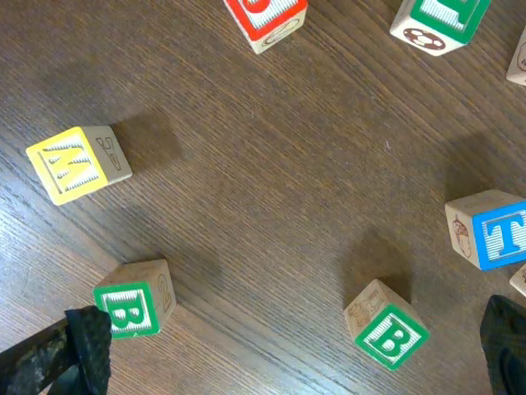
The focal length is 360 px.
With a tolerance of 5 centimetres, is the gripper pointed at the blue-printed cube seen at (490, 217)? No.
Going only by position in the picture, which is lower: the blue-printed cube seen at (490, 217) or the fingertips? The fingertips.
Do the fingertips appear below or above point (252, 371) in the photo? Above.
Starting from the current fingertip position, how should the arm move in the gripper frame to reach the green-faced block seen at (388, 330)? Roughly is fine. Right by 5 centimetres / down by 7 centimetres / forward by 7 centimetres.
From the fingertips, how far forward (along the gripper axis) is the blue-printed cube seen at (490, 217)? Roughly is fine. 8 centimetres.
